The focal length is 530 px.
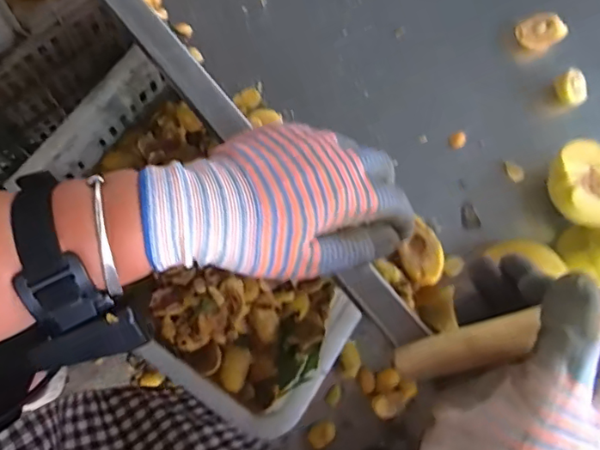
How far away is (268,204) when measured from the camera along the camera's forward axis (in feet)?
0.96

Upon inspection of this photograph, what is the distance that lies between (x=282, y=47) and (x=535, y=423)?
314mm

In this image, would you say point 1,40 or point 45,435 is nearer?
point 45,435

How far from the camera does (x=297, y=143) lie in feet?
1.05

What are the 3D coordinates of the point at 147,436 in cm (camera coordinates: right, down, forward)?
(-14.8, 20.3, 51.9)

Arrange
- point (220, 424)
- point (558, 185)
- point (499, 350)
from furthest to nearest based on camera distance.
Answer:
point (220, 424), point (558, 185), point (499, 350)

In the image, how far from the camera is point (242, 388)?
0.52 metres

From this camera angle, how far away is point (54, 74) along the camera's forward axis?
25.46 inches

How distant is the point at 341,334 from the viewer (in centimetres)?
51.2

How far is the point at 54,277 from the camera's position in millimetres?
277

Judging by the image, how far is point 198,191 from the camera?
0.29 meters

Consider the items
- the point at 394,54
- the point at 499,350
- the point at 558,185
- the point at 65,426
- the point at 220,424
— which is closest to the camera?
the point at 499,350

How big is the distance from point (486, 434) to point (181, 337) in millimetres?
319

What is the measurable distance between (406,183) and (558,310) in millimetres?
170

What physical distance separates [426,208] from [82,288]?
0.818 feet

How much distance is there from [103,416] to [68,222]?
0.32m

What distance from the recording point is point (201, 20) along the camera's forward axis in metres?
0.42

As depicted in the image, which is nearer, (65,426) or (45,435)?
(45,435)

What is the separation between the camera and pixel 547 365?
0.25 metres

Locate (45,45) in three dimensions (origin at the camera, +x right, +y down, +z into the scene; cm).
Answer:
(-30.2, -21.3, 59.2)

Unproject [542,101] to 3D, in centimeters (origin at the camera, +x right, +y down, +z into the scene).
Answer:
(19.3, -10.0, 43.9)
